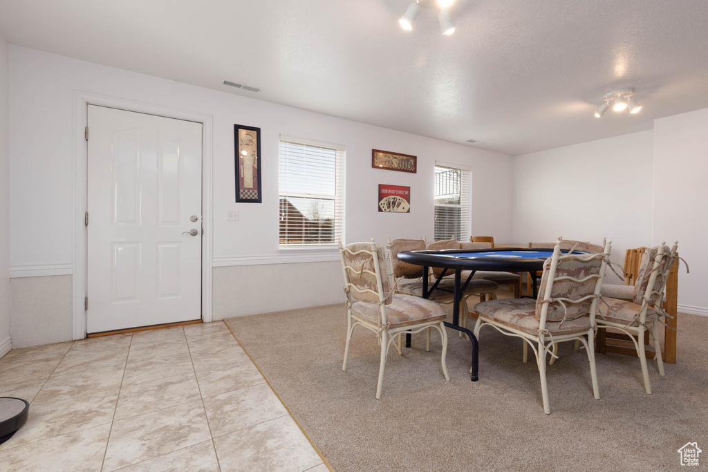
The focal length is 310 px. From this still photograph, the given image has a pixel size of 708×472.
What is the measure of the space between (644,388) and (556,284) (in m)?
1.04

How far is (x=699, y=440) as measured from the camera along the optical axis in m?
1.42

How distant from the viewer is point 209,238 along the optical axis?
3.30m

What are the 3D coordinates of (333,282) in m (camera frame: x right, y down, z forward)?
(-0.27, 0.62, 4.15)

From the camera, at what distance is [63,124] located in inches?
105

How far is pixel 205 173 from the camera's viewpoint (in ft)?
10.8

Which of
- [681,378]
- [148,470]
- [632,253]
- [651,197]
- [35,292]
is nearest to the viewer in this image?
[148,470]

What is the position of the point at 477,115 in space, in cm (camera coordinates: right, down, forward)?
(160, -156, 400)

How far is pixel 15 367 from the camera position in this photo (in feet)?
7.12

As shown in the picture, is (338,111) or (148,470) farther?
(338,111)

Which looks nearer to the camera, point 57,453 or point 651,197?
point 57,453

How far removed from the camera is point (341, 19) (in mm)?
2158

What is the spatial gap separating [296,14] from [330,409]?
99.3 inches

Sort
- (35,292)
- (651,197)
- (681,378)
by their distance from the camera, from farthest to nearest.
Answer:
(651,197)
(35,292)
(681,378)

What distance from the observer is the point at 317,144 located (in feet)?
13.1

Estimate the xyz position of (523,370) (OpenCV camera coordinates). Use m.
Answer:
(1.18, 0.94, 2.15)

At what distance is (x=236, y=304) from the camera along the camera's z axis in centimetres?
347

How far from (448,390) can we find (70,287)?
323 cm

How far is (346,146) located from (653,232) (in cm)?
426

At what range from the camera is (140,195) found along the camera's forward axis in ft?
9.82

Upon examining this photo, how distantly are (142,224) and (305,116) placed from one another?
7.22ft

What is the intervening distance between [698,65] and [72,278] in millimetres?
5804
